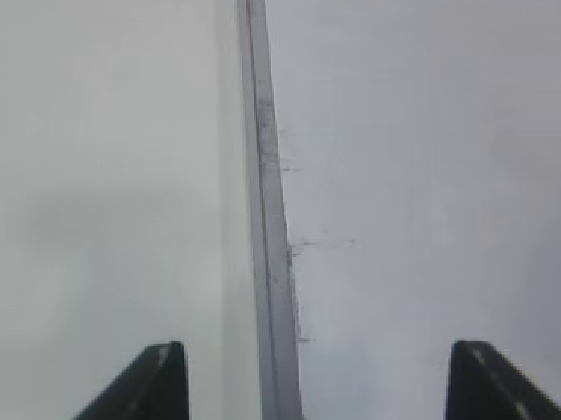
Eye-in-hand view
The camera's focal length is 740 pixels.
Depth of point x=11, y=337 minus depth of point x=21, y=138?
-3 inches
